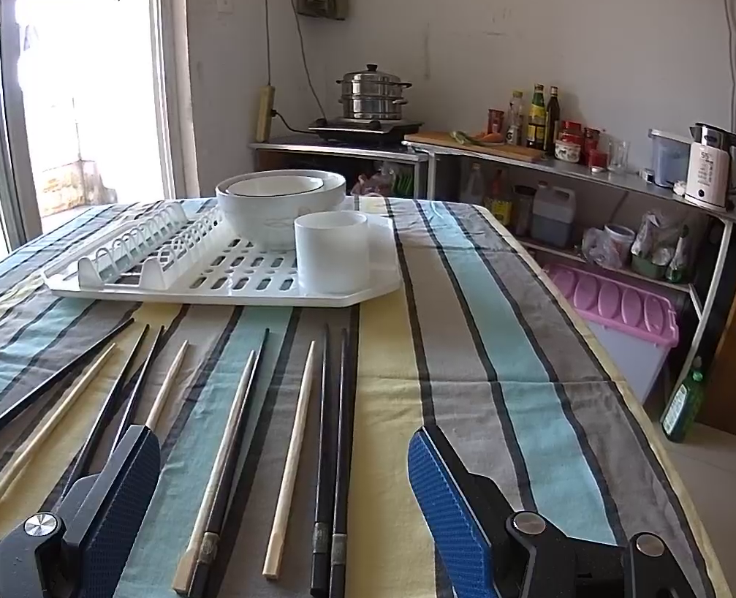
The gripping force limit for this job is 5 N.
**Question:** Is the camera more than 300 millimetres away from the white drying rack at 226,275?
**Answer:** Yes.

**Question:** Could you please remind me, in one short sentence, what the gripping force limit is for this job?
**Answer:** The gripping force limit is 5 N.

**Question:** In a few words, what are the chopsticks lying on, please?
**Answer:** A striped tablecloth on a table

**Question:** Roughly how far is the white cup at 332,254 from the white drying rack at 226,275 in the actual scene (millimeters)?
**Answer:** 128

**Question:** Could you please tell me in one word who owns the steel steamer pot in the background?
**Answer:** Unknown

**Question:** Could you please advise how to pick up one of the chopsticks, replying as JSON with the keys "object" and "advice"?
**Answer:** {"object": "chopstick", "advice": "Grip it gently near the middle and lift it slowly so it does not roll or tilt."}

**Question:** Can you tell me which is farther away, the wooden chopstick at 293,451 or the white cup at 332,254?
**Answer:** white cup

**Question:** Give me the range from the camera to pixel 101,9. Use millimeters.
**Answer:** 2393

